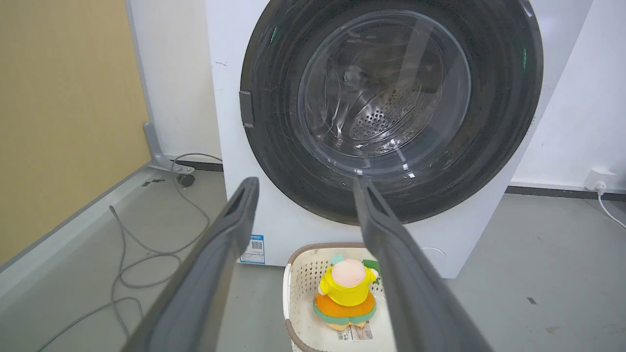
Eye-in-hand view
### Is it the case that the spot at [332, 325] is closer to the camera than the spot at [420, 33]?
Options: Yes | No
No

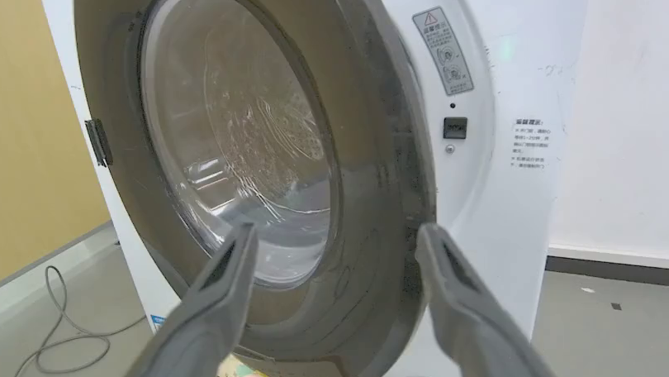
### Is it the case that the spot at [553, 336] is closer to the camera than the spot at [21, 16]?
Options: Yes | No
Yes

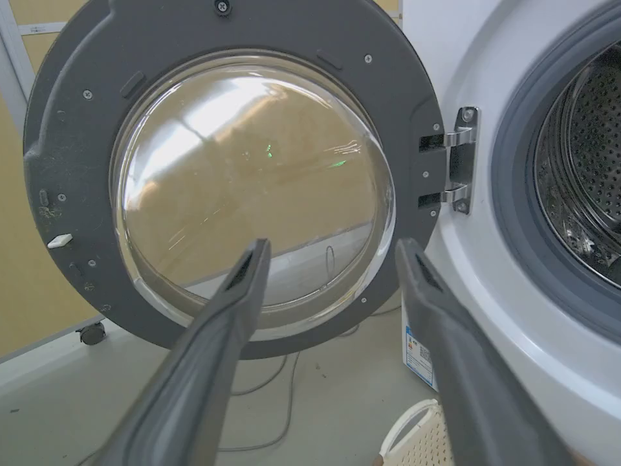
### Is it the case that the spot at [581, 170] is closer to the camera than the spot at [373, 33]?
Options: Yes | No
No

